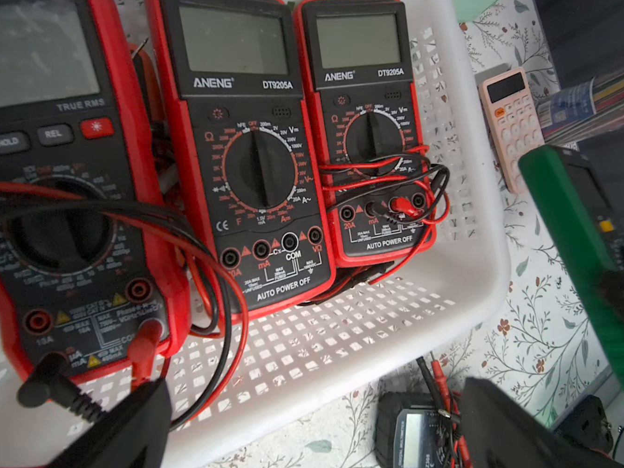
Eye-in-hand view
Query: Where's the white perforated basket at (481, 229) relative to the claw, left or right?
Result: right
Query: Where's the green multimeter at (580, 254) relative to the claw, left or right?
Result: right
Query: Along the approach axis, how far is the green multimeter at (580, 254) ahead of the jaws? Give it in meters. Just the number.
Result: 0.117
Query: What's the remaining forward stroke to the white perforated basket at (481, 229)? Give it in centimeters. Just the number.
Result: 15.0
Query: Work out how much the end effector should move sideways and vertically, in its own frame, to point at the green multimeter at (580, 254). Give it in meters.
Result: right by 0.183 and down by 0.028
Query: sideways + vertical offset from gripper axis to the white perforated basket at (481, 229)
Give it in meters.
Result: right by 0.132 and down by 0.029
